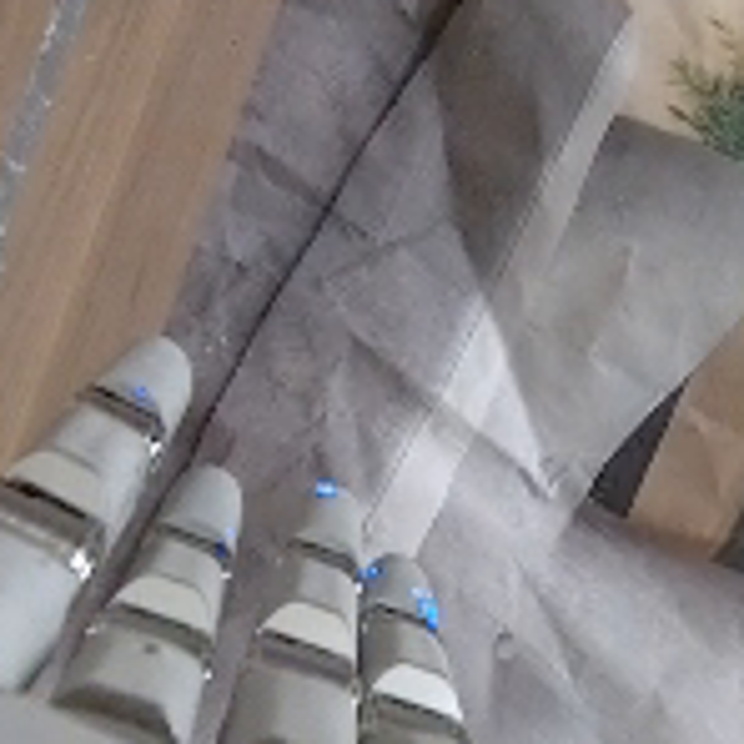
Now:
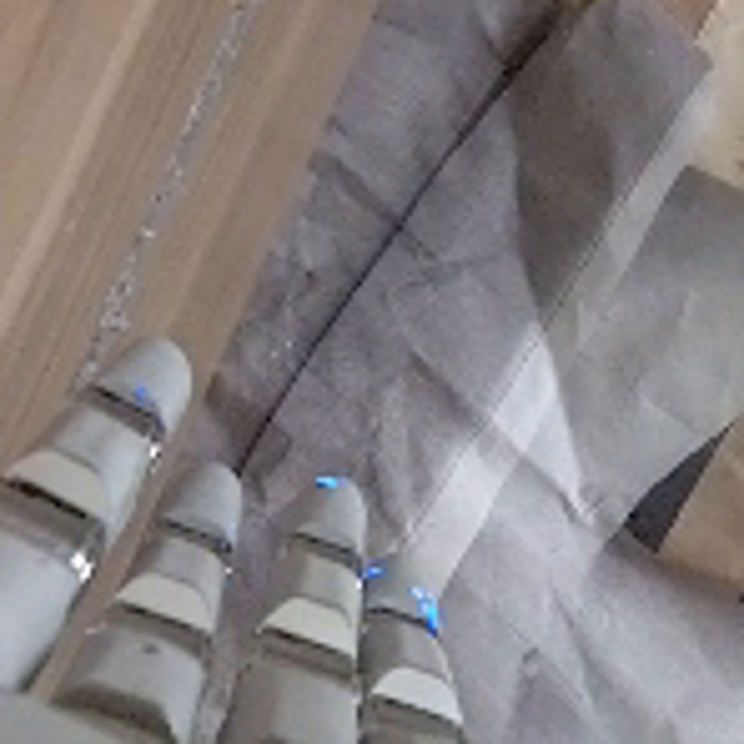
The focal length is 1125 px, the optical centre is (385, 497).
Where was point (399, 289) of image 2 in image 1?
[333, 272]
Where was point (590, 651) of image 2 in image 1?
[565, 626]
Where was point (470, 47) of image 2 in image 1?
[384, 20]
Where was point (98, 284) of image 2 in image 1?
out of view
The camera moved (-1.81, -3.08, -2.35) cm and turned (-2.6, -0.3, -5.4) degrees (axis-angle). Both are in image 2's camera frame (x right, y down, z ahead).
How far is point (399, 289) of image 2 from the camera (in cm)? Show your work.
Same point in image 1: (333, 272)
Lens distortion: small, but non-square pixels can throw off triangulation
Depth: about 55.7 cm
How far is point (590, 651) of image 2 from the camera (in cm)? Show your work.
Same point in image 1: (565, 626)
Lens distortion: small, but non-square pixels can throw off triangulation
Depth: about 56.4 cm
